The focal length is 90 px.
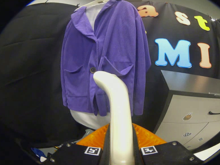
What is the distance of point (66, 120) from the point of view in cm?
94.9

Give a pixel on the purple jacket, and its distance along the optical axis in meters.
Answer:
[106, 55], 0.293 meters

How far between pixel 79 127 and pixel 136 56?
4.176ft

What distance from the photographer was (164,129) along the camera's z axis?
11.64 inches

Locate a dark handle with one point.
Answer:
[217, 112]

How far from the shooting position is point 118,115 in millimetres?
114

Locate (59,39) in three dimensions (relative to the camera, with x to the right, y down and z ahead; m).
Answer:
(-0.535, -0.502, 0.758)

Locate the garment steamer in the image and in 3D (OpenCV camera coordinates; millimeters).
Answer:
[117, 115], at (10, 49, 115)

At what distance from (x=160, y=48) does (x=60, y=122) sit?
4.492 feet

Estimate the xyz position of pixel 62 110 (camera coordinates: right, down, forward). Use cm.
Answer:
(-54.6, 34.5, 90.3)

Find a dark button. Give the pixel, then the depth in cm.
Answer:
(93, 69), 31.3 cm

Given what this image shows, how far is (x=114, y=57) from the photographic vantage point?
29.6 centimetres

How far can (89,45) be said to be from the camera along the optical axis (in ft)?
1.011

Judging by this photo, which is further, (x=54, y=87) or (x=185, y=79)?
(x=54, y=87)

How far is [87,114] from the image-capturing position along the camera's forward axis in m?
0.397

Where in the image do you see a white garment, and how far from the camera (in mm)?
(89, 120), 408 mm

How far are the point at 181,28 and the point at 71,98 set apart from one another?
109.0 centimetres

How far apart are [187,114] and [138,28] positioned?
406 millimetres

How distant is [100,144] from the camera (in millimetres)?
80

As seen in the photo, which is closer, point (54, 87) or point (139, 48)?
point (139, 48)

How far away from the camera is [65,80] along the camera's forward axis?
0.408 meters

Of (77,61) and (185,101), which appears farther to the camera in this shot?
(77,61)

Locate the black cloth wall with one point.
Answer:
(27, 64)
